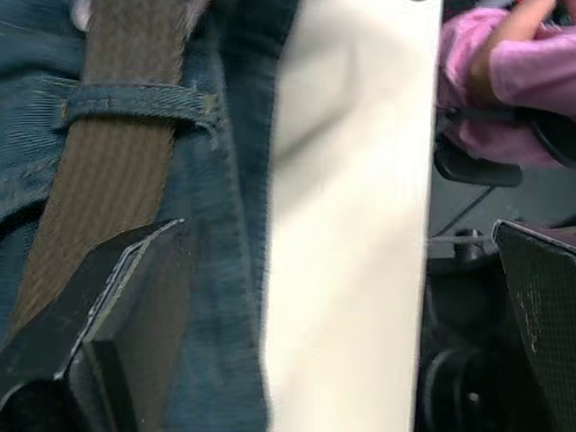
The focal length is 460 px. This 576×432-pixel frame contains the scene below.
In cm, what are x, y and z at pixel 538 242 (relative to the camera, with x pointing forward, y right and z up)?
(8.1, 4.6, -0.5)

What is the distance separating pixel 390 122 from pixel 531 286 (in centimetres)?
23.2

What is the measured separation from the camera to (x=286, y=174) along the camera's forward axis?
0.238 meters

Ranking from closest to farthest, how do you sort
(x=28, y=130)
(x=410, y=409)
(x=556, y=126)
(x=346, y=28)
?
(x=28, y=130) → (x=410, y=409) → (x=346, y=28) → (x=556, y=126)

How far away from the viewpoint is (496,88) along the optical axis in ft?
2.608

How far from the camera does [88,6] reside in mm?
176

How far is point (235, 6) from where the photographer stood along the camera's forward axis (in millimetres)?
225

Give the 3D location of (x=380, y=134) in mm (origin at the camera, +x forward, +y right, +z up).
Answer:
(292, 60, 53)

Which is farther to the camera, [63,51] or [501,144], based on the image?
[501,144]

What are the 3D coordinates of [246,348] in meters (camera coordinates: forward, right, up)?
(0.171, -0.015, -0.049)

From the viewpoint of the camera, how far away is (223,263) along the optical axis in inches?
7.01

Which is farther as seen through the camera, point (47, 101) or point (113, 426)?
point (47, 101)

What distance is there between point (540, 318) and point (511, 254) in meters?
0.017

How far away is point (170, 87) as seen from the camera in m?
0.172

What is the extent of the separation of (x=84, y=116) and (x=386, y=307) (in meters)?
0.172

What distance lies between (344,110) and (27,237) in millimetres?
189

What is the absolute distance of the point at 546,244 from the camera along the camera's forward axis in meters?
0.079

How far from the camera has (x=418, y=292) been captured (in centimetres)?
26.4

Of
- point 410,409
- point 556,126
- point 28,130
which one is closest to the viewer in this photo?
point 28,130

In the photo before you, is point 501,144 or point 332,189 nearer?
point 332,189

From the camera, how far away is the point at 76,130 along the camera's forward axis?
0.530 feet

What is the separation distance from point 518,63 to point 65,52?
77.2cm

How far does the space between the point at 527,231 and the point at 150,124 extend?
13.1 cm
